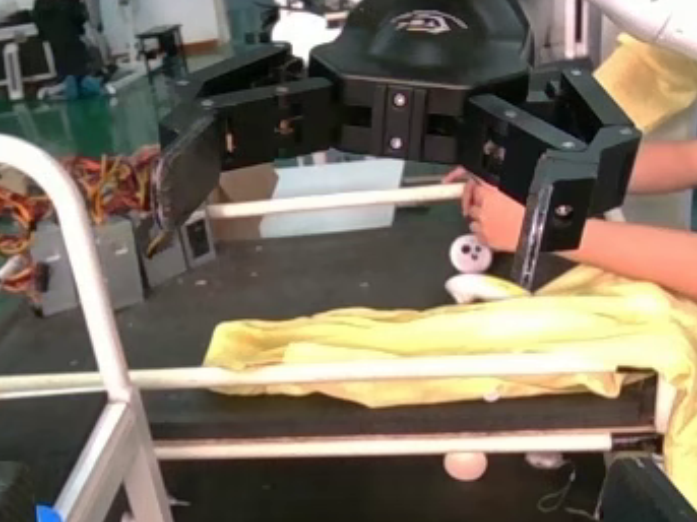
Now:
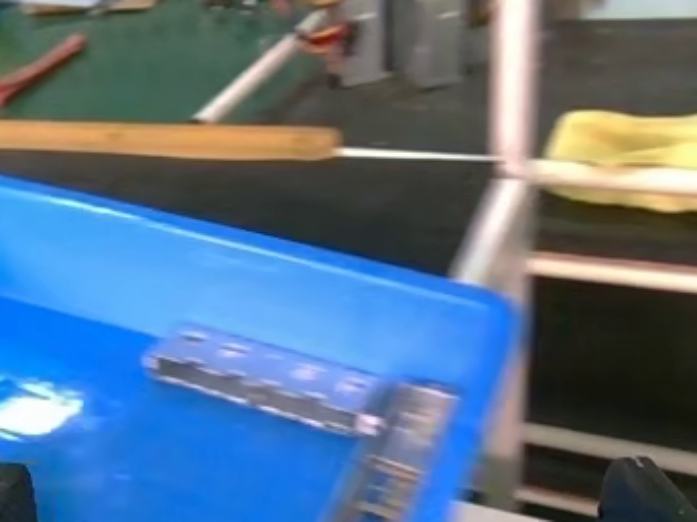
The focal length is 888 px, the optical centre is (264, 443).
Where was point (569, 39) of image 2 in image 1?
[232, 258]
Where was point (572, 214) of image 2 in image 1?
[225, 407]
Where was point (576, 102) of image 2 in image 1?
[227, 313]
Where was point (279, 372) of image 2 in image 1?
out of view
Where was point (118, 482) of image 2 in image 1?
out of view
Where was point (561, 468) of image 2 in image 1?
out of view
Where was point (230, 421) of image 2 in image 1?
out of view
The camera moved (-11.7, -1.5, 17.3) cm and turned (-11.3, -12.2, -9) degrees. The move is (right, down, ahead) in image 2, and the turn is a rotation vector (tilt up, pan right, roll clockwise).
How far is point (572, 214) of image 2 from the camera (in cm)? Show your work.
Same point in image 1: (225, 407)
Lens distortion: small
Without the rotation = (225, 407) rotated by (11.3, 12.2, 9) degrees = (438, 235)
Parallax in x = 438 - 572 = -134 px
Pixels from centre = 438 - 264 = 174 px
Depth = (focal length × move right - pixels from centre × move ahead) / parallax = (888 × (-11.7) - 174 × 17.3) / (-134) = (-10389.6 - 3010.2) / (-134) = -13399.8 / (-134) = 100.0 cm
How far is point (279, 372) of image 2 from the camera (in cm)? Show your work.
Same point in image 1: out of view, so can't triangulate
Estimated depth ≈ 45.4 cm
